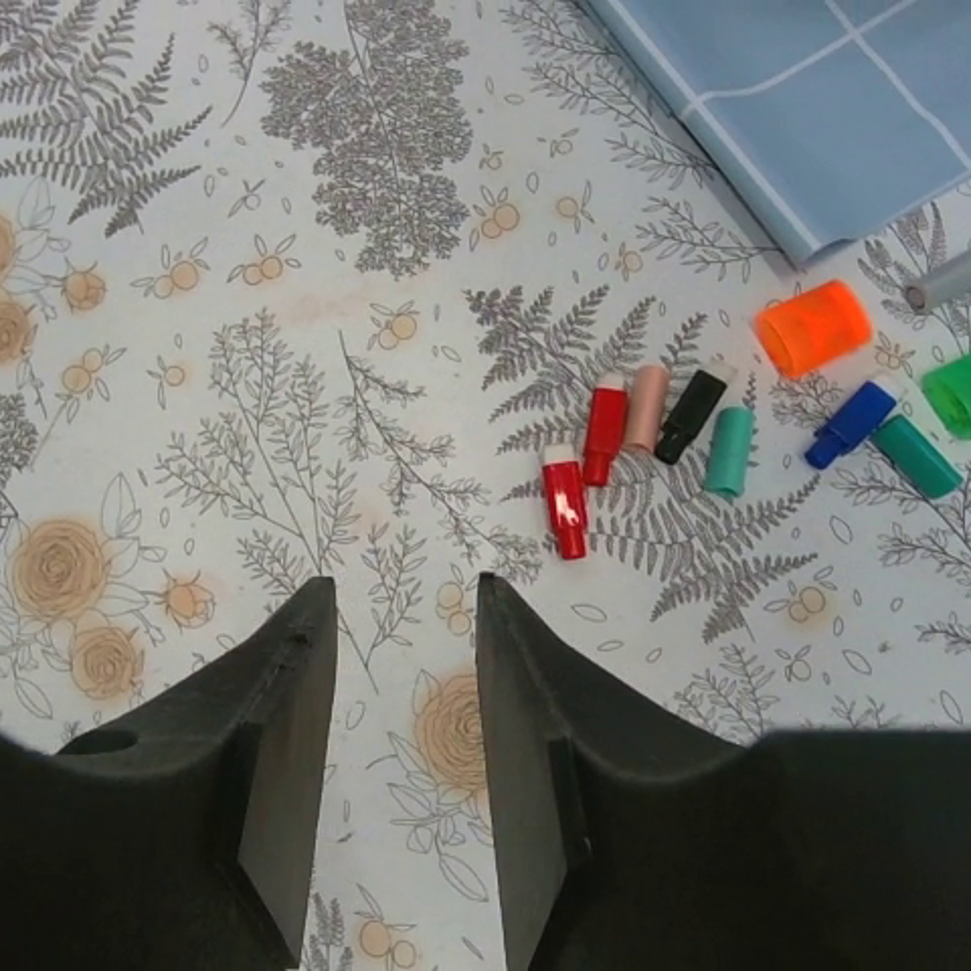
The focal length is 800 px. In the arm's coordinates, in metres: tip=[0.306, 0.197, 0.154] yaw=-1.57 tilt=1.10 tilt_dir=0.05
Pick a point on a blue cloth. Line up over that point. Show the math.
Blue cloth: at (842, 112)
Going straight down, the gripper lands at: (453, 635)
Gap right in the picture ≈ 0.152 m
Gap up in the picture ≈ 0.195 m
Picture right, in the arm's axes = (cos(yaw), sin(yaw)) = (cos(-1.57), sin(-1.57)) = (0.001, -1.000)
Picture up, in the arm's axes = (-sin(yaw), cos(yaw)) = (1.000, 0.001)
Move = gap right × picture right + gap up × picture up = 0.152 × (0.001, -1.000) + 0.195 × (1.000, 0.001) = (0.195, -0.152) m
New position = tip + move = (0.306, 0.197) + (0.195, -0.152) = (0.501, 0.045) m
Length of the move = √(0.195² + (-0.152)²) = 0.247 m
Lined up before moving (within 0.02 m)? 0.247 ≥ 0.02, so no
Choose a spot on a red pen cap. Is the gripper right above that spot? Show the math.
Red pen cap: at (563, 480)
Going straight down, the gripper lands at: (453, 635)
Gap right in the picture ≈ 0.040 m
Gap up in the picture ≈ 0.052 m
Picture right, in the arm's axes = (cos(yaw), sin(yaw)) = (cos(-1.57), sin(-1.57)) = (0.001, -1.000)
Picture up, in the arm's axes = (-sin(yaw), cos(yaw)) = (1.000, 0.001)
Move = gap right × picture right + gap up × picture up = 0.040 × (0.001, -1.000) + 0.052 × (1.000, 0.001) = (0.052, -0.040) m
New position = tip + move = (0.306, 0.197) + (0.052, -0.040) = (0.358, 0.157) m
Length of the move = √(0.052² + (-0.040)²) = 0.066 m
Lined up (within 0.02 m)? 0.066 ≥ 0.02, so no
